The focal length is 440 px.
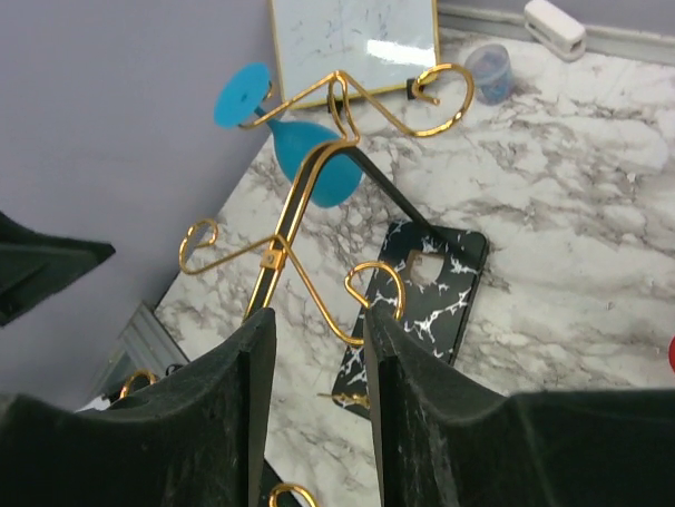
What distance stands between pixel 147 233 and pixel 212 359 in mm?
795

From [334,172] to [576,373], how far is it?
0.339 meters

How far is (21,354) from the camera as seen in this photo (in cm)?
76.5

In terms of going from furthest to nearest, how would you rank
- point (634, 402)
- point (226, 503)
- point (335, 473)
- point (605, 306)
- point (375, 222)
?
point (375, 222)
point (335, 473)
point (605, 306)
point (226, 503)
point (634, 402)

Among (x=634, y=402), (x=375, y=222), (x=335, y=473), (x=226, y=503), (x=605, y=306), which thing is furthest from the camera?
(x=375, y=222)

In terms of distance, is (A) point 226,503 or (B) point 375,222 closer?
(A) point 226,503

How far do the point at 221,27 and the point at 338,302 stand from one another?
0.506 metres

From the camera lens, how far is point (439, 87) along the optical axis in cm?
67.5

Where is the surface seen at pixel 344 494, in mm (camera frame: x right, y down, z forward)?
(9, 299, 537)

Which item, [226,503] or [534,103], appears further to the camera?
[534,103]

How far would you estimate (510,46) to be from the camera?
2.087 feet

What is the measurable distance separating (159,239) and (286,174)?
1.456 feet

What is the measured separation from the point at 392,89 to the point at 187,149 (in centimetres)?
38.1

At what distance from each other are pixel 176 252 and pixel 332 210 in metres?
0.364

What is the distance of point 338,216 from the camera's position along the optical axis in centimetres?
69.4

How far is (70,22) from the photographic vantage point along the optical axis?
1.994ft

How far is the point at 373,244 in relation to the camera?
64.1cm

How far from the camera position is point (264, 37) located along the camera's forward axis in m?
0.801

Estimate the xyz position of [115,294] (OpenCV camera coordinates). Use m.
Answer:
(-0.424, 0.079, 0.832)

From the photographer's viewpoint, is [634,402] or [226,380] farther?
[226,380]

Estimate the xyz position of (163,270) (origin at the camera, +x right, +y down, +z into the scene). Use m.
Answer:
(-0.349, 0.034, 0.876)

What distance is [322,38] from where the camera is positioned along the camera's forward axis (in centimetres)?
73.5

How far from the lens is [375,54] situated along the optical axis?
2.270 ft
